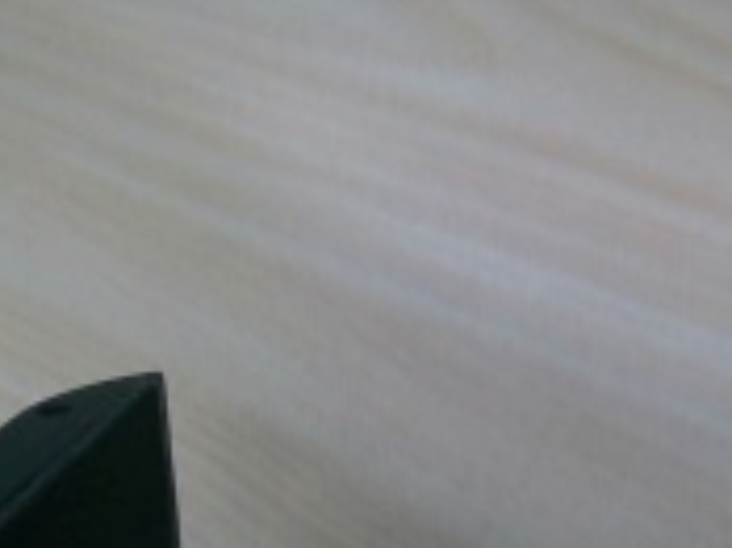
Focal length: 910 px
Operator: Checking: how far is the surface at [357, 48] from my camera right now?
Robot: 6.5 inches
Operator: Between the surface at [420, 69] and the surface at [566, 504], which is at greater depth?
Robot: the surface at [420, 69]
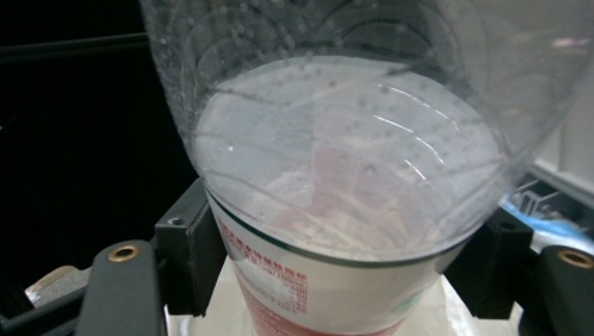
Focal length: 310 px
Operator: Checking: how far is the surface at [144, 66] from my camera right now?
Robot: 35.6 inches
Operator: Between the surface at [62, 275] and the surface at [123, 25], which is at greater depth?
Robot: the surface at [62, 275]
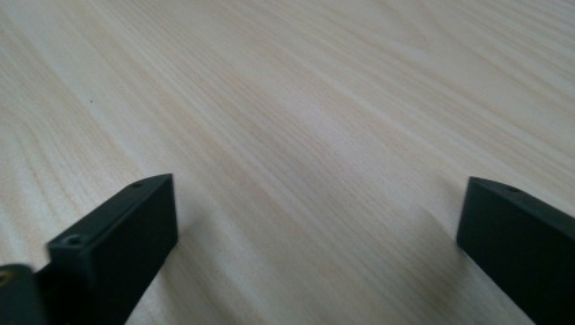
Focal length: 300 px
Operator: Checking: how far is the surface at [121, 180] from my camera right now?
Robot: 4.2 inches
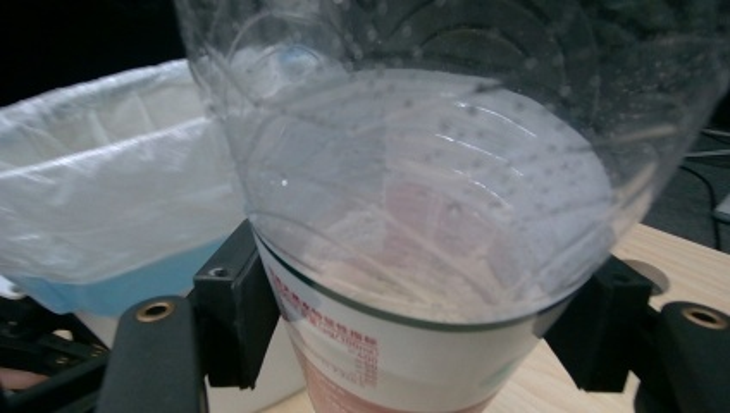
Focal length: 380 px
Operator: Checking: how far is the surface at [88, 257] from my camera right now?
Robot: 7.2 inches
